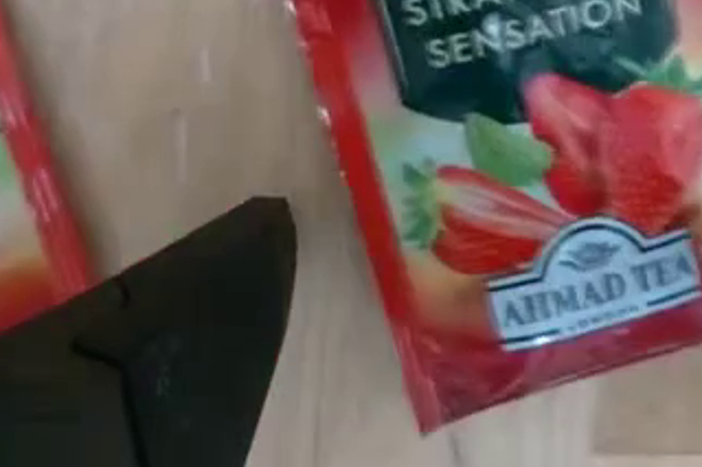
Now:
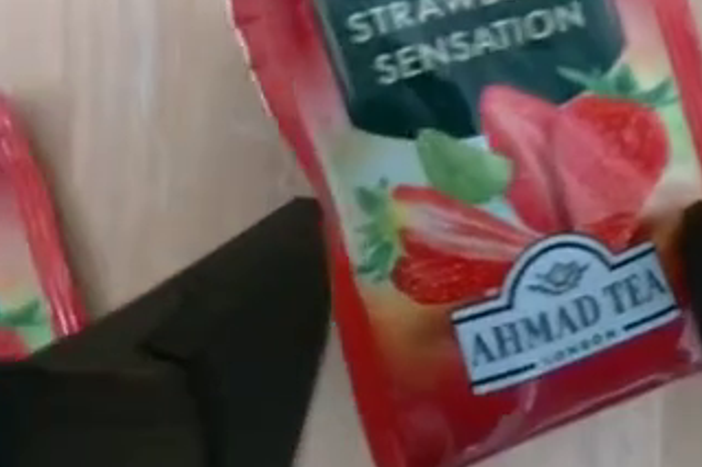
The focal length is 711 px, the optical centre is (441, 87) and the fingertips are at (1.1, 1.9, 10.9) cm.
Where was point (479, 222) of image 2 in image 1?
[517, 203]
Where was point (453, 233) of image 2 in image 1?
[491, 212]
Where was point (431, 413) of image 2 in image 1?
[461, 364]
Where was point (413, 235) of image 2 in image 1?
[453, 211]
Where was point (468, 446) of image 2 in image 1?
[492, 392]
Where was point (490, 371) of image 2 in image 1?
[518, 333]
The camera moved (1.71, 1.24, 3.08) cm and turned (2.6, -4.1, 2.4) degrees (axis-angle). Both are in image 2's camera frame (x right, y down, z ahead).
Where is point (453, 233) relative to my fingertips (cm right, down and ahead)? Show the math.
Match in image 1: (491, 212)
Lens distortion: small
With the camera's turn undone = (491, 212) rotated by (-2.6, 4.1, -2.4) degrees = (549, 243)
Disparity in x = 549 - 453 = 96 px
Pixels from centre = 549 - 441 = 108 px
Depth = (focal length · move right - pixels from centre · move ahead) / disparity = (711 · 1.71 - 108 · 3.08) / 96 = (1215.81 - 332.64) / 96 = 883.17 / 96 = 9.2 cm
Right of the camera = (x - centre x) · depth / focal length = (453 - 441) · 9.2 / 711 = 0.2 cm
Down from the camera = (y - centre y) · depth / focal length = (233 - 87) · 9.2 / 711 = 1.9 cm
From the fingertips = (right, down, depth) - fingertips = (0.2, 1.9, 9.2) - (1.1, 1.9, 10.9) = (-0.9, 0.0, -1.7) cm
If I closed now, would that point be between the fingertips? yes
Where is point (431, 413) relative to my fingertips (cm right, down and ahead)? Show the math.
Match in image 1: (461, 364)
Lens distortion: small
With the camera's turn undone = (461, 364) rotated by (-2.6, 4.1, -2.4) degrees = (526, 401)
Disparity in x = 526 - 431 = 95 px
Pixels from centre = 526 - 441 = 85 px
Depth = (focal length · move right - pixels from centre · move ahead) / disparity = (711 · 1.71 - 85 · 3.08) / 95 = (1215.81 - 261.8) / 95 = 954.01 / 95 = 10.0 cm
Right of the camera = (x - centre x) · depth / focal length = (431 - 441) · 10.0 / 711 = -0.1 cm
Down from the camera = (y - centre y) · depth / focal length = (413 - 87) · 10.0 / 711 = 4.6 cm
From the fingertips = (right, down, depth) - fingertips = (-0.1, 4.6, 10.0) - (1.1, 1.9, 10.9) = (-1.2, 2.7, -0.9) cm
If I closed now, would that point be between the fingertips? no
